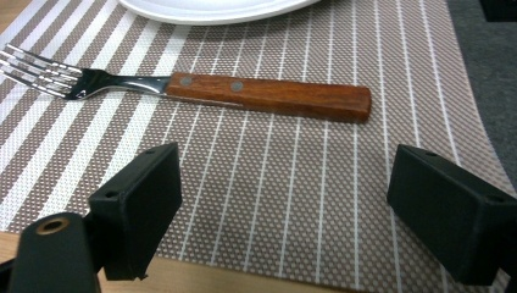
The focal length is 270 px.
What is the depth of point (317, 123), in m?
0.12
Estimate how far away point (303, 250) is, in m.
0.10
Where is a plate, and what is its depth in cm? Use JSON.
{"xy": [194, 12], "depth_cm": 15.0}
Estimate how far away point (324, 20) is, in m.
0.16
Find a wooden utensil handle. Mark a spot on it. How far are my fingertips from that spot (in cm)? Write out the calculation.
Where the fingertips would meet: pixel (279, 161), depth ≈ 11.2 cm
Wooden utensil handle: pixel (333, 101), depth ≈ 11.8 cm
Ahead = object depth - fingertip depth = 11.8 - 11.2 = 0.6 cm
Right of the fingertips ≈ 2.5 cm
Down from the fingertips ≈ -2.6 cm
Straight-line distance = √(ahead² + right² + down²) = √(0.6² + 2.5² + (-2.6)²) = 3.7 cm
